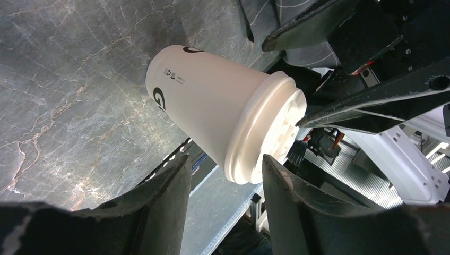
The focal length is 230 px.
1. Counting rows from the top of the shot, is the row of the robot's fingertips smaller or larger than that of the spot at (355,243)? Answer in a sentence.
The row number is smaller for the robot's fingertips.
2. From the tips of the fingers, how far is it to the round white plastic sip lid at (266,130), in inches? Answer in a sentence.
The distance from the fingertips to the round white plastic sip lid at (266,130) is 1.3 inches.
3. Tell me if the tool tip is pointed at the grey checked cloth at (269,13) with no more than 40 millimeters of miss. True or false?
False
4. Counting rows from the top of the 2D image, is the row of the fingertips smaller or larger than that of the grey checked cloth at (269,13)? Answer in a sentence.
The row number is larger for the fingertips.
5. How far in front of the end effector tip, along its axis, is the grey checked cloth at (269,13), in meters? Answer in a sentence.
The axial distance from the jaws to the grey checked cloth at (269,13) is 0.203 meters.
